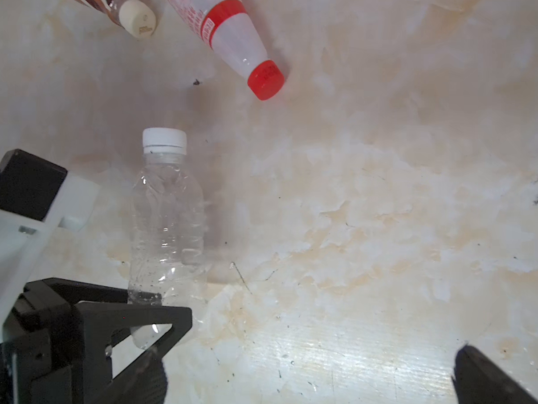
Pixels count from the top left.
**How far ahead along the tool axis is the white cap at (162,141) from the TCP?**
That'd be 0.166m.

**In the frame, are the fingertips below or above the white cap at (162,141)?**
The fingertips appear below the white cap at (162,141) in the frame.

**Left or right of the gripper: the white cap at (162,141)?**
The white cap at (162,141)? left.

